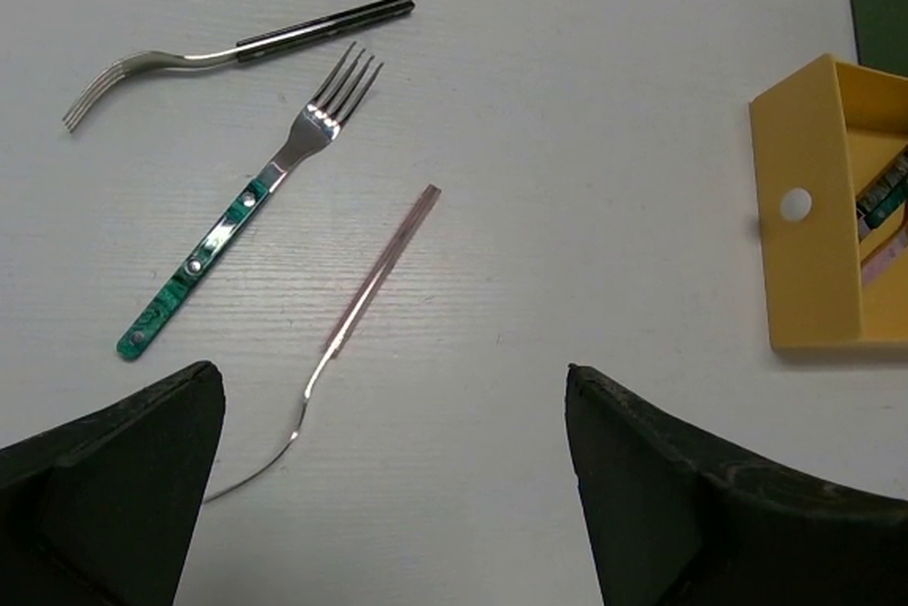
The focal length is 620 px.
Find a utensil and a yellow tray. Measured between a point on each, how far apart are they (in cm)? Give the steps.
Utensil: pixel (322, 120), depth ≈ 36.0 cm
Yellow tray: pixel (837, 120), depth ≈ 37.9 cm
Gap in the image plane ≈ 31.6 cm
Depth gap = 37.9 − 36.0 = 1.9 cm
Straight-line distance = √(gap in the image plane² + depth gap²) = √(31.6² + 1.9²) = 31.7 cm
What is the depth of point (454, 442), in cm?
35.6
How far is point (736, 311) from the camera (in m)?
0.419
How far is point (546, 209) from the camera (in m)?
0.394
